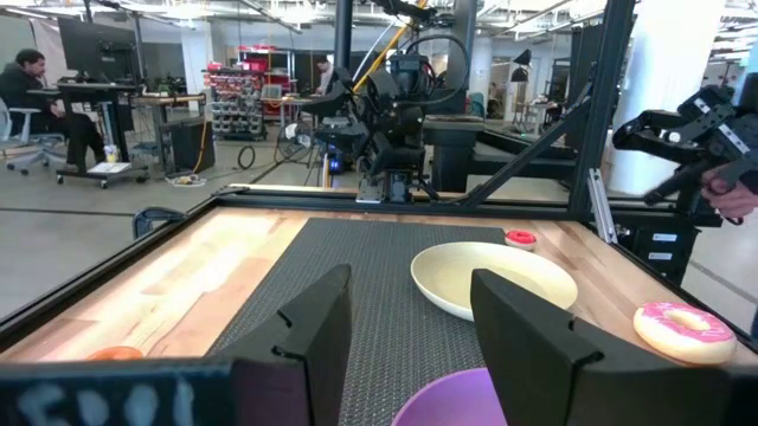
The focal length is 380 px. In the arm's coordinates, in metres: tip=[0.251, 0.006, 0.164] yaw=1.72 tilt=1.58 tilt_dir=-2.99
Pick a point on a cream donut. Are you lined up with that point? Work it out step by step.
Cream donut: at (680, 329)
Going straight down, the gripper lands: below the picture
Gap right in the picture ≈ 0.277 m
Gap up in the picture ≈ 0.208 m
Picture right, in the arm's axes = (cos(yaw), sin(yaw)) = (cos(1.72), sin(1.72)) = (-0.149, 0.989)
Picture up, in the arm's axes = (-sin(yaw), cos(yaw)) = (-0.989, -0.149)
Move = gap right × picture right + gap up × picture up = 0.277 × (-0.149, 0.989) + 0.208 × (-0.989, -0.149) = (-0.247, 0.243) m
New position = tip + move = (0.251, 0.006) + (-0.247, 0.243) = (0.004, 0.249) m
Length of the move = √((-0.247)² + 0.243²) = 0.346 m
Lined up (within 0.02 m)? 0.346 ≥ 0.02, so no
